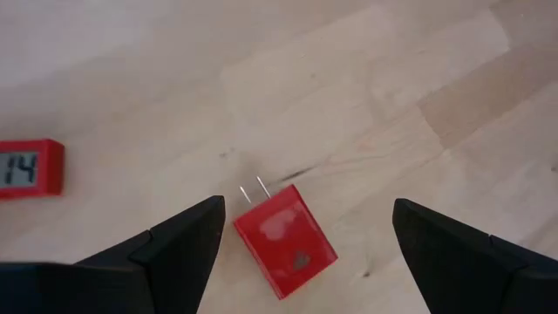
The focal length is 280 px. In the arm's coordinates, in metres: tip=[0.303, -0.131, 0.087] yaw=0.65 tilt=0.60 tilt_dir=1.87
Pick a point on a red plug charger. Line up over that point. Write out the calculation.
Red plug charger: pixel (283, 242)
Going straight down, the gripper lands at: (273, 213)
Gap right in the picture: about 0.007 m
Gap up in the picture: about -0.017 m
Picture right, in the arm's axes = (cos(yaw), sin(yaw)) = (cos(0.65), sin(0.65)) = (0.796, 0.605)
Picture up, in the arm's axes = (-sin(yaw), cos(yaw)) = (-0.605, 0.796)
Move = gap right * picture right + gap up * picture up = 0.007 * (0.796, 0.605) + (-0.017) * (-0.605, 0.796) = (0.016, -0.009) m
Target = tip + move = (0.303, -0.131) + (0.016, -0.009) = (0.319, -0.140) m
Distance to move = sqrt(0.016^2 + (-0.009)^2) = 0.018 m
Already lined up (within 0.02 m)? 0.018 < 0.02, so yes
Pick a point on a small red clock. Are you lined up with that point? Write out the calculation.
Small red clock: pixel (31, 168)
Going straight down, the gripper lands at: (273, 213)
Gap right in the picture: about -0.145 m
Gap up in the picture: about 0.026 m
Picture right, in the arm's axes = (cos(yaw), sin(yaw)) = (cos(0.65), sin(0.65)) = (0.796, 0.605)
Picture up, in the arm's axes = (-sin(yaw), cos(yaw)) = (-0.605, 0.796)
Move = gap right * picture right + gap up * picture up = -0.145 * (0.796, 0.605) + 0.026 * (-0.605, 0.796) = (-0.131, -0.067) m
Target = tip + move = (0.303, -0.131) + (-0.131, -0.067) = (0.172, -0.198) m
Distance to move = sqrt((-0.131)^2 + (-0.067)^2) = 0.147 m
Lined up (within 0.02 m)? 0.147 >= 0.02, so no
